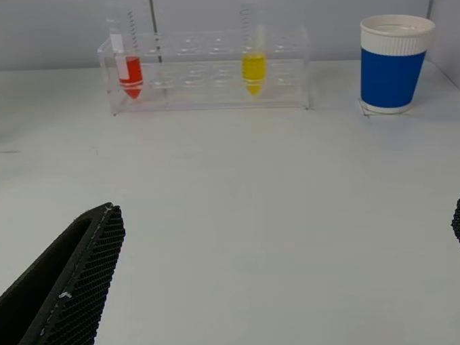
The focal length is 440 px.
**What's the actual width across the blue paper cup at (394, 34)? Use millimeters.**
Somewhere near 62 millimeters.

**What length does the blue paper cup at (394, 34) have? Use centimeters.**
It comes to about 10.8 centimeters.

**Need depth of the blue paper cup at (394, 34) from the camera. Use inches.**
Depth: 17.3 inches.

